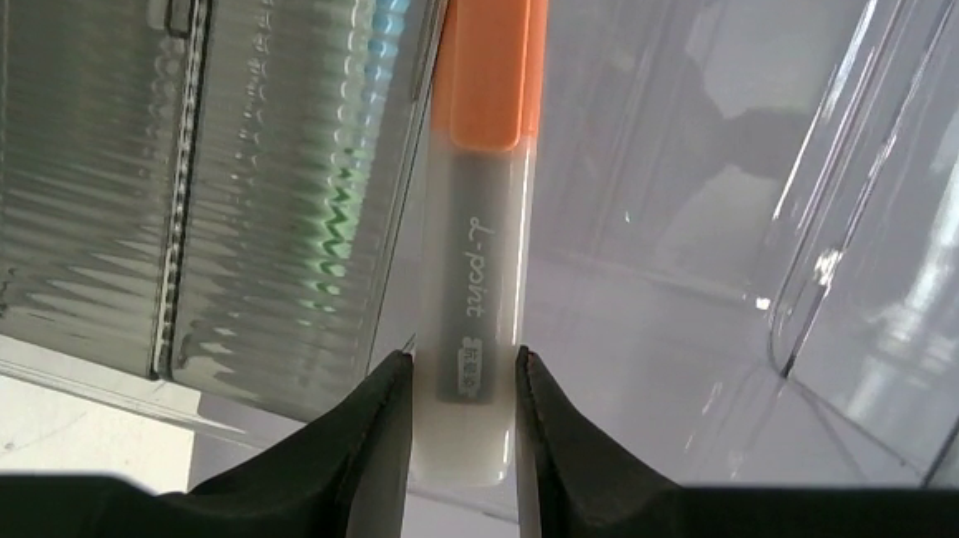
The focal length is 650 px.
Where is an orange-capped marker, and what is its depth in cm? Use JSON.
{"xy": [487, 169], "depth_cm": 13.4}
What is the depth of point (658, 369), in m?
0.314
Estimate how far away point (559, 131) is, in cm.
30.0
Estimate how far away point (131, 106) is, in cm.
13.9
